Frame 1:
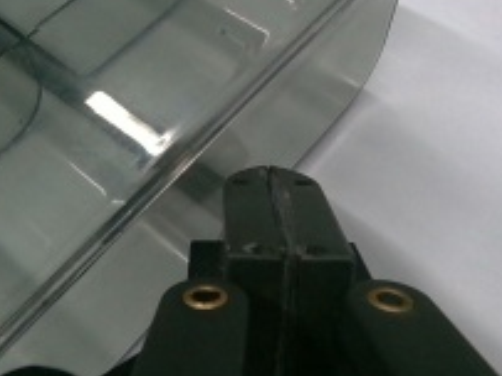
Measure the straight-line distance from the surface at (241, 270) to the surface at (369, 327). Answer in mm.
19 mm
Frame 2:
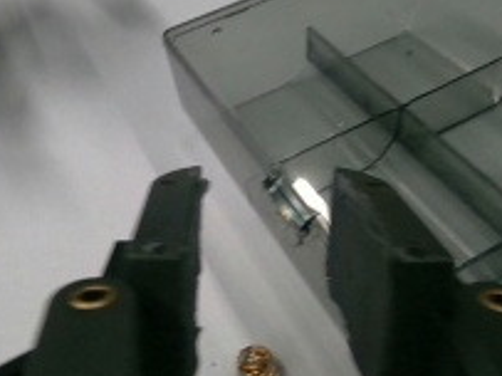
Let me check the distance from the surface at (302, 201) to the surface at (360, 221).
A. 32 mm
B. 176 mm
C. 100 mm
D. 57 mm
D.
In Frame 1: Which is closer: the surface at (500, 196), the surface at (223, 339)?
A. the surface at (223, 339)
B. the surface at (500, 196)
A.
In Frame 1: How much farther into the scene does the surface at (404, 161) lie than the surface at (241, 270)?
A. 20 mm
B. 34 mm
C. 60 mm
C.
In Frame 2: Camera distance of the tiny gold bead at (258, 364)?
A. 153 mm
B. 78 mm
A.
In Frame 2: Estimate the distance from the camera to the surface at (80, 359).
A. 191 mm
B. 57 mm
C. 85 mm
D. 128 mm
B.
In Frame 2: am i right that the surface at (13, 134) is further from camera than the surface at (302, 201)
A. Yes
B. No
A.
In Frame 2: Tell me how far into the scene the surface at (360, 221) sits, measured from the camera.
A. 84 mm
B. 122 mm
A.
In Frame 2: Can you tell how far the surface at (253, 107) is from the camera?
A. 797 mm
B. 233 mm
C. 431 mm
B.
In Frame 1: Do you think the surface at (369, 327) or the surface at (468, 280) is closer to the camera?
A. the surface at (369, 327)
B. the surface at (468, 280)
A.
